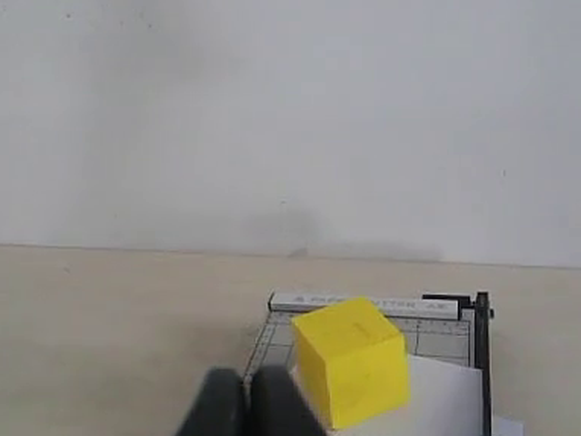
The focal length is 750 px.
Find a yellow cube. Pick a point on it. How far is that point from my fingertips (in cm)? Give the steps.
Where the fingertips would meet: pixel (246, 419), depth: about 12.0 cm
Yellow cube: pixel (352, 362), depth: about 51.7 cm
Forward = object depth - fingertip depth = 51.7 - 12.0 = 39.7 cm
Right of the fingertips: about 7.1 cm
Down from the fingertips: about 6.6 cm
Straight-line distance = sqrt(forward^2 + right^2 + down^2) = sqrt(39.7^2 + 7.1^2 + 6.6^2) = 40.9 cm
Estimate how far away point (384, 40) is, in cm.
70.2
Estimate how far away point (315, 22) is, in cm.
71.3
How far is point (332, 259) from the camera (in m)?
0.84
